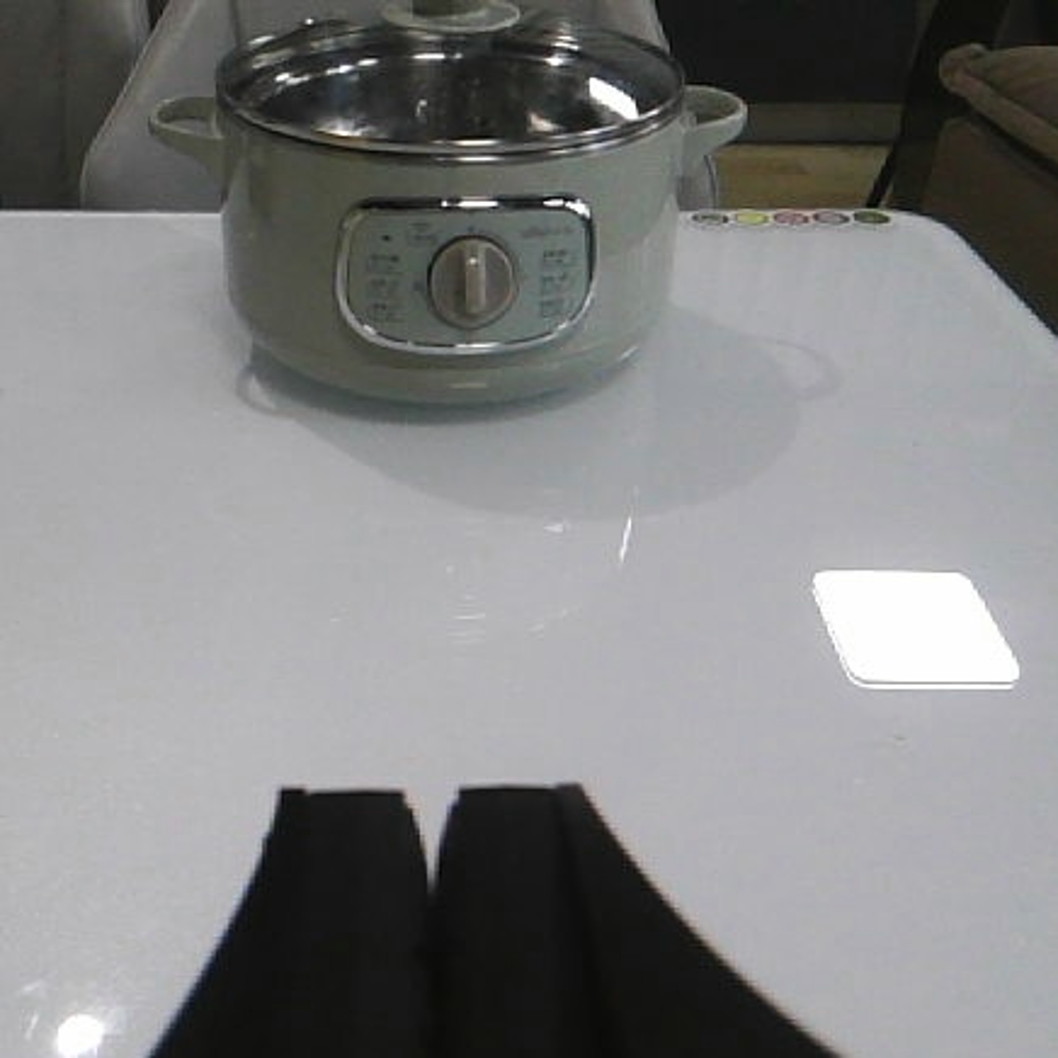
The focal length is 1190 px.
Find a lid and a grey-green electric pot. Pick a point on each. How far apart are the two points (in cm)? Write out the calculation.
Lid: at (629, 86), depth ≈ 62.1 cm
Grey-green electric pot: at (452, 195), depth ≈ 53.2 cm
Difference across the image ≈ 12.5 cm
Depth difference = 62.1 - 53.2 = 8.9 cm
Total distance = √(difference across the image² + depth difference²) = √(12.5² + 8.9²) = 15.3 cm
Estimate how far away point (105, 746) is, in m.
0.428
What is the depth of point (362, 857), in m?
0.106
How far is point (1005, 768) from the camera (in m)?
0.423
